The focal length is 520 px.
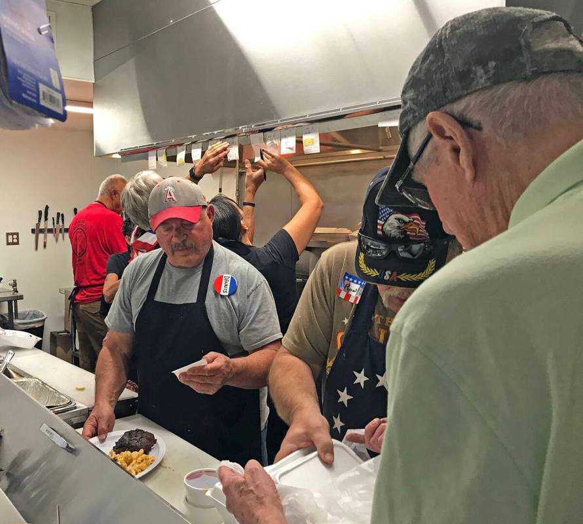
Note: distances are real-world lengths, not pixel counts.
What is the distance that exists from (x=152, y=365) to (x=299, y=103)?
1302 mm

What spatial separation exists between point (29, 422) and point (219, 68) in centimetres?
193

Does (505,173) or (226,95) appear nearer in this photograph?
(505,173)

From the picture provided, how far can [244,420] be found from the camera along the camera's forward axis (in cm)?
203

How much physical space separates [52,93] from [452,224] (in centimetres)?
62

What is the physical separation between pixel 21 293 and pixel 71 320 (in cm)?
141

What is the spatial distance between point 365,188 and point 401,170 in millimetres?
2682

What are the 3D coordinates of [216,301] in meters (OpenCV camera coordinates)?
(-0.29, 0.16, 2.02)

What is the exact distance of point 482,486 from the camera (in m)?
0.44

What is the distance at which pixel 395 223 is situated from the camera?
130 cm

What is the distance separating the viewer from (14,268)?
245 inches

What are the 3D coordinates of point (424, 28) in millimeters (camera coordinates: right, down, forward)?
(486, -856, 1896)

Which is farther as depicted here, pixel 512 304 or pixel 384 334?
pixel 384 334

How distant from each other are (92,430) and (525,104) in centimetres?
173

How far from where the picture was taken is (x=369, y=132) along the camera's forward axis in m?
2.77

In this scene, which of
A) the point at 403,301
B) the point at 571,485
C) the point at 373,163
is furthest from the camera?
the point at 373,163

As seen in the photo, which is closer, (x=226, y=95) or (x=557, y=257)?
(x=557, y=257)

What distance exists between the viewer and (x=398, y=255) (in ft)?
4.30

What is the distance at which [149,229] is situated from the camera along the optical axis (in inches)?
112

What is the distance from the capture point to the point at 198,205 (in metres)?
2.09

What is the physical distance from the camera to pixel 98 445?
5.73ft

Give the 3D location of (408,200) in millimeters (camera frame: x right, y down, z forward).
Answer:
(200, -106, 887)

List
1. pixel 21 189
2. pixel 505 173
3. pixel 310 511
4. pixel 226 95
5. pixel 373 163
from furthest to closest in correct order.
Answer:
pixel 21 189 > pixel 373 163 > pixel 226 95 > pixel 310 511 > pixel 505 173
